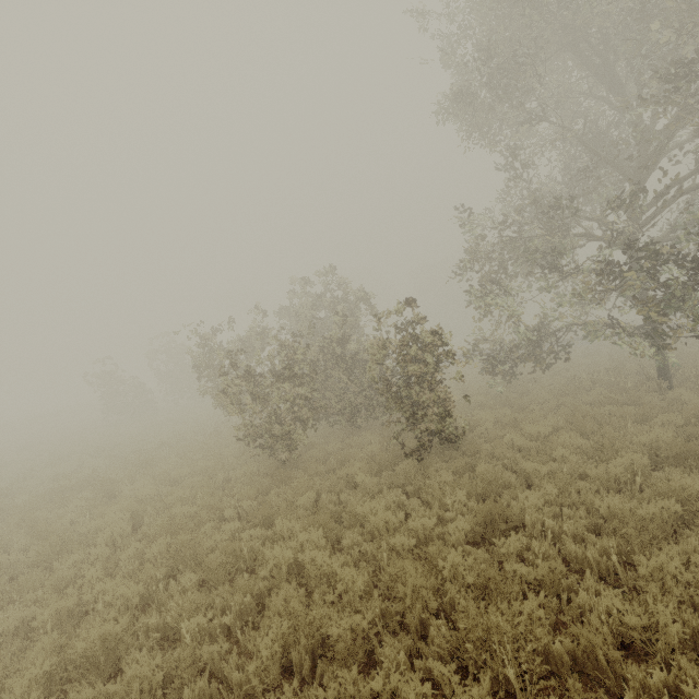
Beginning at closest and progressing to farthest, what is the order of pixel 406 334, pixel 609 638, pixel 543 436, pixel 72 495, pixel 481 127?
pixel 609 638 < pixel 406 334 < pixel 543 436 < pixel 72 495 < pixel 481 127

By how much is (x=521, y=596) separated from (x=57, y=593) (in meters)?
7.93

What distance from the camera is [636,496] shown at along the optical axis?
645cm

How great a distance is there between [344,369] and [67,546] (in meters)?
8.93

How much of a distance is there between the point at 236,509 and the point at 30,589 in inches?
148

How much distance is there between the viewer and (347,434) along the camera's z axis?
1339 cm

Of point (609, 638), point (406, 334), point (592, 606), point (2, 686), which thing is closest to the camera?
point (609, 638)

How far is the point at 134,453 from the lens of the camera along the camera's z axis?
16.0 m

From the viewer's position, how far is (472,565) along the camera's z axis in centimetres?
519

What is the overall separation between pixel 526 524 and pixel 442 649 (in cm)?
281

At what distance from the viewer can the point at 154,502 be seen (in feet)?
32.5

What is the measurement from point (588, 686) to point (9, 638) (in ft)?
26.3

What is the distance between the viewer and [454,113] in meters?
13.5

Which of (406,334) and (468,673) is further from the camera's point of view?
(406,334)

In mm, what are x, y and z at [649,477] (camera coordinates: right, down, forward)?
(5884, 2519, 6859)

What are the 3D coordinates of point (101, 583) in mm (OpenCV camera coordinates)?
(-4171, 3933, 5867)

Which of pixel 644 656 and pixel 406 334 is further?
pixel 406 334

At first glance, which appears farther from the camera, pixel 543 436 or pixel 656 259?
pixel 543 436

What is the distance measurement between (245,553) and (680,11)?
16.7 meters

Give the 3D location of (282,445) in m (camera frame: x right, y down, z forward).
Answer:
(-2.01, 2.86, 10.45)

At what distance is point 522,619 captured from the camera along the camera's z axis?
3.85 metres
